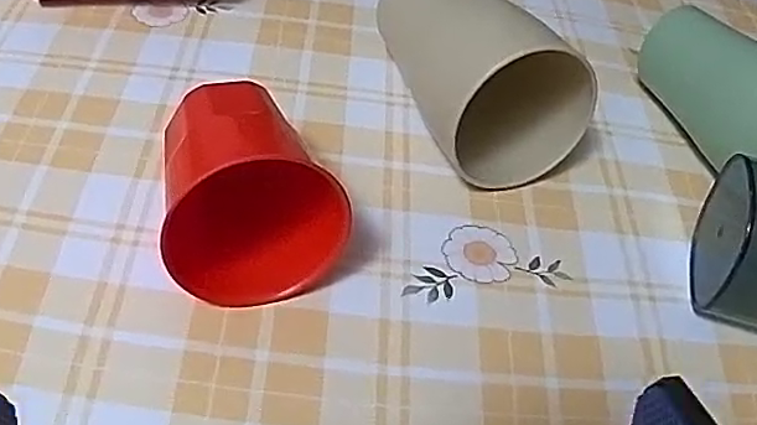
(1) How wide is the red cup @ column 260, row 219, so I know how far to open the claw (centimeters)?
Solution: 6.1 cm.
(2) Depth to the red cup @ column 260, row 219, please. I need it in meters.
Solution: 0.290 m.
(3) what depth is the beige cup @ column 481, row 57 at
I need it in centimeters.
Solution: 29.3 cm.
